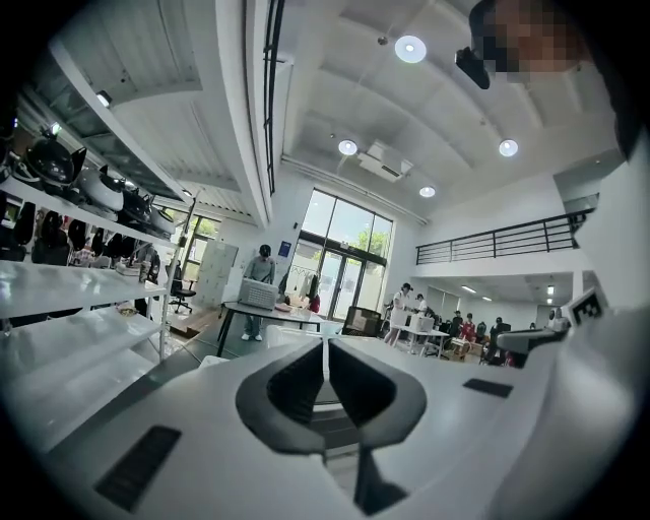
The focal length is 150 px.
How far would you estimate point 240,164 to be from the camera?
175.4 cm

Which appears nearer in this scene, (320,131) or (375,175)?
(320,131)

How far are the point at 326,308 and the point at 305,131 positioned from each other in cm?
634.4

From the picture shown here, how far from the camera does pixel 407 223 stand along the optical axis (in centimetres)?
620.8

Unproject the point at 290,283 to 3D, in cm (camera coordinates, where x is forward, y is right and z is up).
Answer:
(495.9, -106.6, -71.1)

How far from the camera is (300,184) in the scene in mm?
5310

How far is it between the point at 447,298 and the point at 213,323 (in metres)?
8.44

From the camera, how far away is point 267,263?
100.00 inches

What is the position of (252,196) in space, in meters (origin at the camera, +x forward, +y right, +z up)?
(2.665, -1.361, 1.264)

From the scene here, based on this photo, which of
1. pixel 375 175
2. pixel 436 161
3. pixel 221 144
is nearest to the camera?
pixel 221 144

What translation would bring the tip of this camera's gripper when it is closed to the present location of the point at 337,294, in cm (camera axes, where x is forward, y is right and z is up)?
(545.3, 51.5, -111.6)

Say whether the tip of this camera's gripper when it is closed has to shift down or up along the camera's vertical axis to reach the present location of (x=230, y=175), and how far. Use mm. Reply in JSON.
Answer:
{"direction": "up", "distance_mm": 1833}

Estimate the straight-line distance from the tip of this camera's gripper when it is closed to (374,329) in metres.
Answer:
2.30

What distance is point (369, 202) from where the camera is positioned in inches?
231.77

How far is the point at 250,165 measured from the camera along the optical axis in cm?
196.4

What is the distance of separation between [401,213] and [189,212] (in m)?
7.07

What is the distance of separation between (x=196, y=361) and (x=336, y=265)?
4.89 m

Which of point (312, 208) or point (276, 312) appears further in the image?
point (312, 208)

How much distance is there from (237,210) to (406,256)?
262.04 inches

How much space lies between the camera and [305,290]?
4.96 meters

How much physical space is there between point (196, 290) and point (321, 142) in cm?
642.8

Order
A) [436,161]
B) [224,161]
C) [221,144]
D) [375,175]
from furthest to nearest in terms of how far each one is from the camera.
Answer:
[375,175] → [436,161] → [224,161] → [221,144]

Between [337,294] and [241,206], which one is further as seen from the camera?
[337,294]

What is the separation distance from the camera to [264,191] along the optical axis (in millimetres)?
3029

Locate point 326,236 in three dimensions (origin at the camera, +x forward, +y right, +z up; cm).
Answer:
(555.8, 11.2, 95.9)

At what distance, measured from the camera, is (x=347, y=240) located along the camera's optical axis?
5791 millimetres

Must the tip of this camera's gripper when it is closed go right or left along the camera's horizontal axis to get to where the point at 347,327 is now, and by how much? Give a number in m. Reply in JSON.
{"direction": "right", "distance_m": 0.357}
